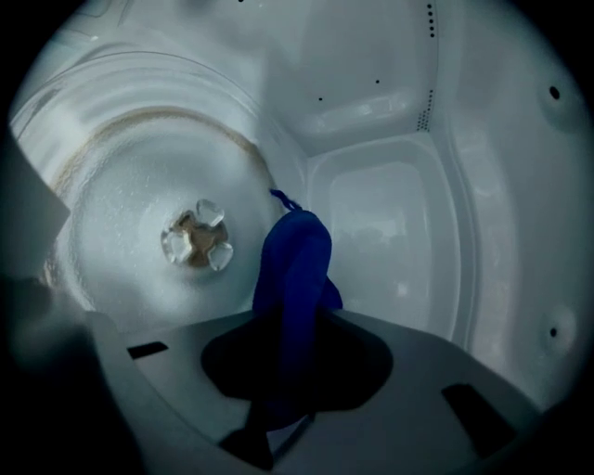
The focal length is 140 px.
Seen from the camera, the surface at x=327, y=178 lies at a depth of 187 mm.
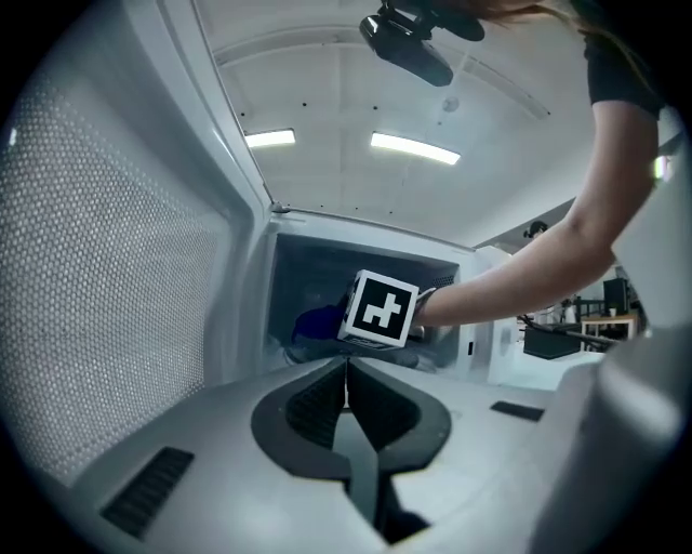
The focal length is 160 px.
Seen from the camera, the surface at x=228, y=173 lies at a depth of 80 mm.
